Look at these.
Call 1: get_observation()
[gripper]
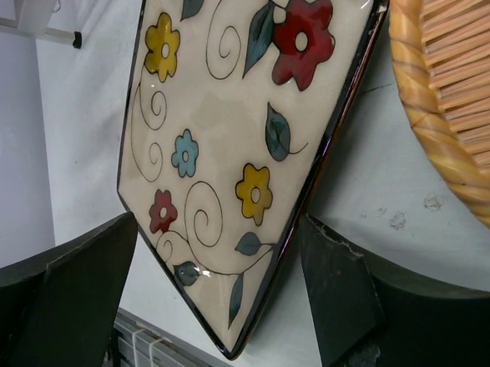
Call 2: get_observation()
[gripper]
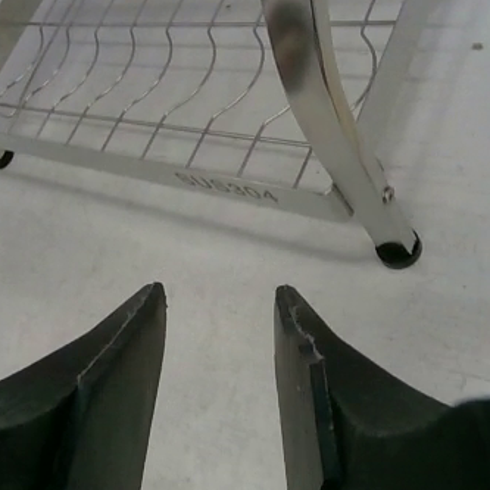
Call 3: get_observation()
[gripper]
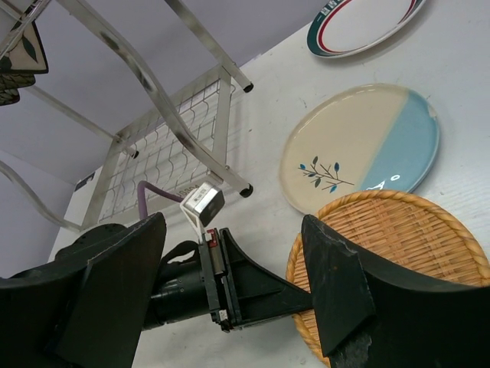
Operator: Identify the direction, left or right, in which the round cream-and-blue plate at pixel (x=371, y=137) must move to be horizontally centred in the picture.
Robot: Left.
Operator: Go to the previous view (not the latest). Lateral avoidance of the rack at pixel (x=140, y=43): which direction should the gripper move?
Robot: Right.
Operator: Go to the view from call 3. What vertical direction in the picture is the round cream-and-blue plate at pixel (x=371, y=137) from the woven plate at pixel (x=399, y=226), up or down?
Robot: Up.
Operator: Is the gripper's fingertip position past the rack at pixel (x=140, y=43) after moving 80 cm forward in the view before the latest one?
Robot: Yes.
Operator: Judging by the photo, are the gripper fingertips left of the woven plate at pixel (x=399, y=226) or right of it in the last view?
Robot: Left.
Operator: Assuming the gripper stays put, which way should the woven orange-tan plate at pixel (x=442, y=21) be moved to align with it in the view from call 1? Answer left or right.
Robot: Left.
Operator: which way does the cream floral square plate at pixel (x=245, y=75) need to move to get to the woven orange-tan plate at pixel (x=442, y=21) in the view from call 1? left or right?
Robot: Right.
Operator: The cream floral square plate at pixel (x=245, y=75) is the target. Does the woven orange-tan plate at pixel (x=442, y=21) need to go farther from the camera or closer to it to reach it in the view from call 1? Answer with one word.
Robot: Farther.
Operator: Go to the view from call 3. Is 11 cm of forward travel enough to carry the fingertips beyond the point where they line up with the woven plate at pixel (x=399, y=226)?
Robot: Yes.
